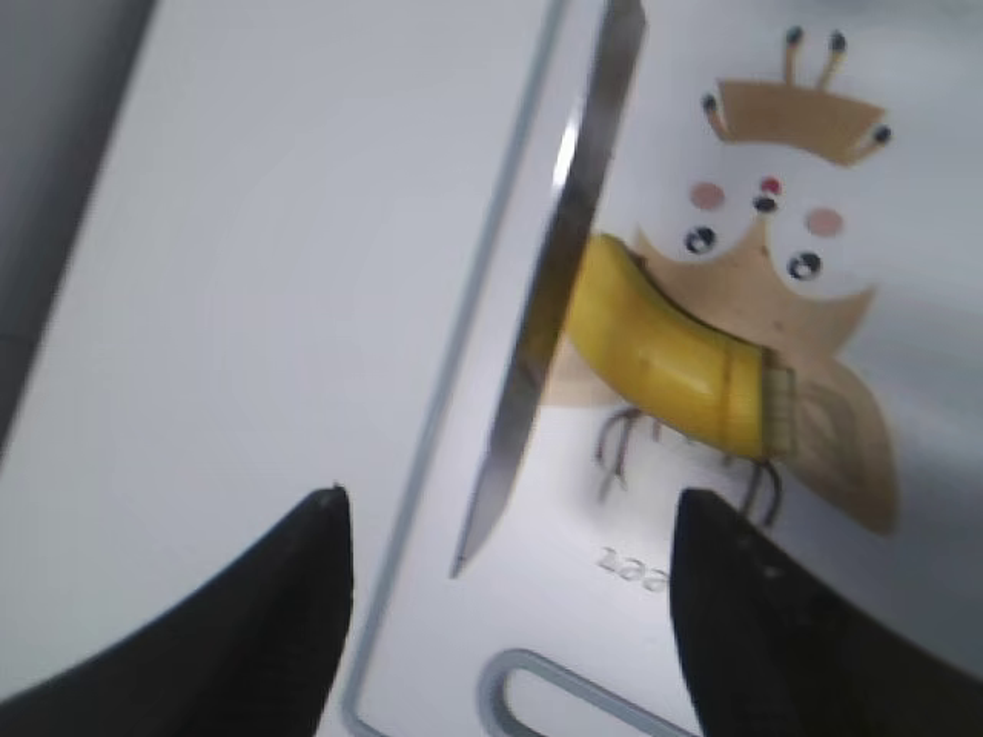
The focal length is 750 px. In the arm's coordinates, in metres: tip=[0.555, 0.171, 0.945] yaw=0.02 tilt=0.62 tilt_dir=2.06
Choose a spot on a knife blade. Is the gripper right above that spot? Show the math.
Knife blade: pixel (572, 261)
Spot straight below the gripper: (642, 518)
Error right in the picture ≈ -0.019 m
Error up in the picture ≈ 0.090 m
Picture right, in the arm's axes = (cos(yaw), sin(yaw)) = (cos(0.02), sin(0.02)) = (1.000, 0.020)
Picture up, in the arm's axes = (-sin(yaw), cos(yaw)) = (-0.020, 1.000)
Move = error right × picture right + error up × picture up = -0.019 × (1.000, 0.020) + 0.090 × (-0.020, 1.000) = (-0.021, 0.090) m
New position = tip + move = (0.555, 0.171) + (-0.021, 0.090) = (0.534, 0.261) m
Length of the move = √((-0.021)² + 0.090²) = 0.092 m
Lined up (within 0.02 m)? 0.092 ≥ 0.02, so no
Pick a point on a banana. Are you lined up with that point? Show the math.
Banana: pixel (670, 352)
Spot straight below the gripper: (642, 518)
Error right in the picture ≈ 0.015 m
Error up in the picture ≈ 0.054 m
Picture right, in the arm's axes = (cos(yaw), sin(yaw)) = (cos(0.02), sin(0.02)) = (1.000, 0.020)
Picture up, in the arm's axes = (-sin(yaw), cos(yaw)) = (-0.020, 1.000)
Move = error right × picture right + error up × picture up = 0.015 × (1.000, 0.020) + 0.054 × (-0.020, 1.000) = (0.014, 0.054) m
New position = tip + move = (0.555, 0.171) + (0.014, 0.054) = (0.569, 0.225) m
Length of the move = √(0.014² + 0.054²) = 0.056 m
Lined up (within 0.02 m)? 0.056 ≥ 0.02, so no
